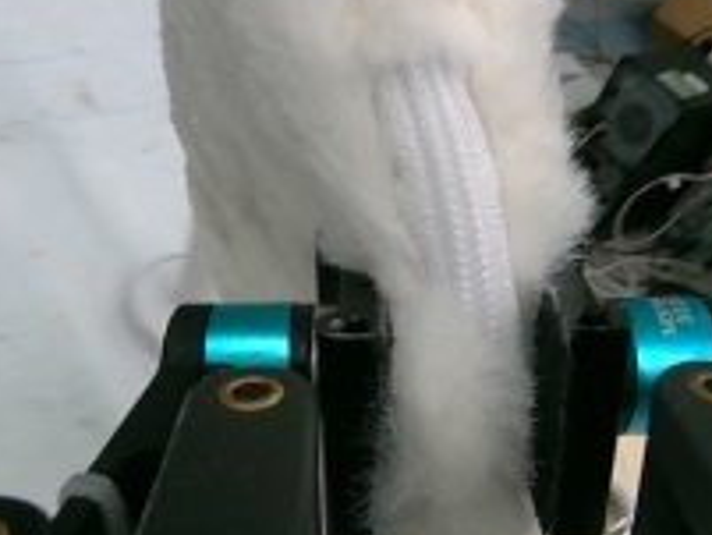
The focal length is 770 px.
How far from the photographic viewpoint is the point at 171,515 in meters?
0.060

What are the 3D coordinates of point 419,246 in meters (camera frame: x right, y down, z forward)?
(0.008, -0.003, 0.101)

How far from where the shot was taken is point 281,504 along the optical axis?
60 millimetres

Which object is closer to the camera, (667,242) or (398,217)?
(398,217)

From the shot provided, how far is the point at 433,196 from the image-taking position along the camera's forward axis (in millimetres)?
101

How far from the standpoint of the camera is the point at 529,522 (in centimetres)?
10.3

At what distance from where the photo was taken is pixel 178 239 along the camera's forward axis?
1.287ft

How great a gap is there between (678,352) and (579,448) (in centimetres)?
1.6

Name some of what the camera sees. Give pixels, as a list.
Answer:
- braided white cord [451,178]

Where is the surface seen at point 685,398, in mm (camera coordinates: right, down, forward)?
(32, 13, 72)

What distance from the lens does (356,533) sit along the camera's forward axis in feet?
0.328

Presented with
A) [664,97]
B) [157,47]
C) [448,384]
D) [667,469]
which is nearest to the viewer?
[667,469]

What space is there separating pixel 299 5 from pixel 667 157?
155.2cm

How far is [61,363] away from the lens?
0.324 meters

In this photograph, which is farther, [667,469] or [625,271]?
[625,271]

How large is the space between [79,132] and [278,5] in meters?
0.347

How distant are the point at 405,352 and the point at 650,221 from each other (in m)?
1.673

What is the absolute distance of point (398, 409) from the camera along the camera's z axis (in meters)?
0.097
